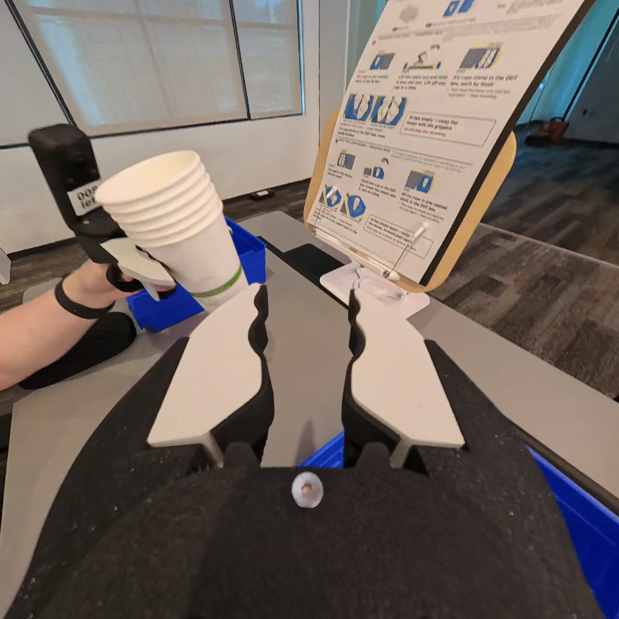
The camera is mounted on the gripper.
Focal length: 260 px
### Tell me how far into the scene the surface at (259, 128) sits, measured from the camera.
approximately 2.84 m

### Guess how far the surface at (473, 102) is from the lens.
approximately 0.32 m

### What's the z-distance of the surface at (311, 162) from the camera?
approximately 3.44 m

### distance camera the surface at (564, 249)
approximately 2.10 m

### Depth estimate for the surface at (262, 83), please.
approximately 2.69 m

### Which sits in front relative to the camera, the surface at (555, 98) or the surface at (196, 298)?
the surface at (196, 298)

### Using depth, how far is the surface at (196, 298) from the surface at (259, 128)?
approximately 3.25 m

